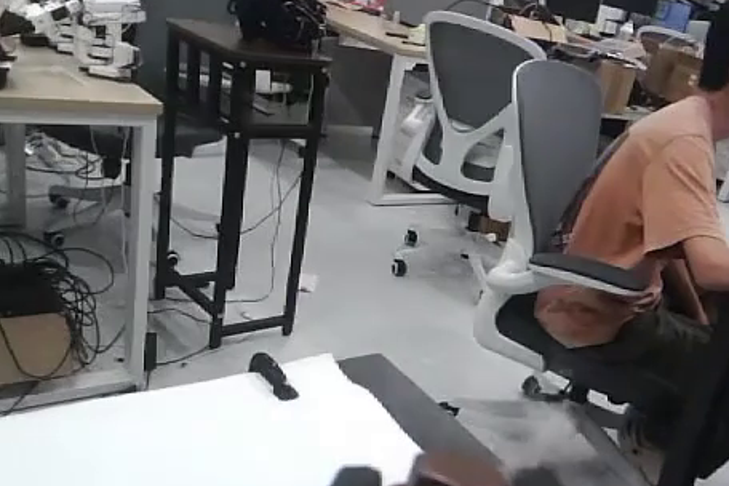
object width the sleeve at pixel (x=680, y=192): 0.5 feet
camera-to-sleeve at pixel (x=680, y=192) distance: 4.9 feet
